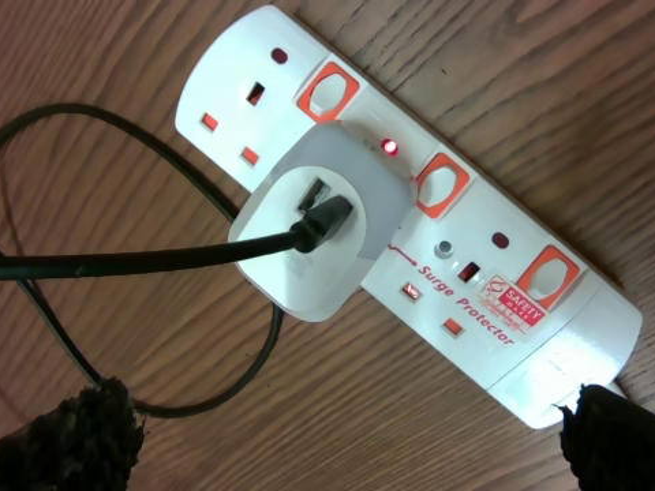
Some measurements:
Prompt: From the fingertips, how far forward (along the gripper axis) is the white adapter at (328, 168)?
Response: 0.065 m

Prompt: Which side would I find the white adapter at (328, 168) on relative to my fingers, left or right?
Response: left

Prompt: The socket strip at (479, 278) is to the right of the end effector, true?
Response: yes

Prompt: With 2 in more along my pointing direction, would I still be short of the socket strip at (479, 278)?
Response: yes

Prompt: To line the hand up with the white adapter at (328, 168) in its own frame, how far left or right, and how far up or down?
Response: 0.011 m left, 0.035 m up

